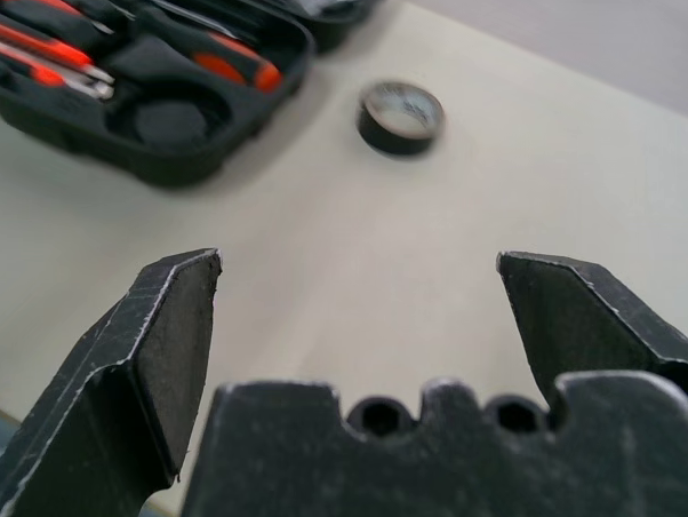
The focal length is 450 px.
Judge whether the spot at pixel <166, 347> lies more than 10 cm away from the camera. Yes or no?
No.
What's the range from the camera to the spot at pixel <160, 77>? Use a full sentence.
The camera sees the spot at pixel <160, 77> at a depth of 23.1 cm.
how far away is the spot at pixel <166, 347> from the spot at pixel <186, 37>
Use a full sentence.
The actual distance between the spot at pixel <186, 37> and the spot at pixel <166, 347> is close to 24.1 cm.
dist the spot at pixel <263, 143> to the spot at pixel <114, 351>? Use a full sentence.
The distance of the spot at pixel <263, 143> from the spot at pixel <114, 351> is about 20.3 cm.
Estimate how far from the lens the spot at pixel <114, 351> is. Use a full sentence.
The spot at pixel <114, 351> has a depth from the camera of 5.8 cm.
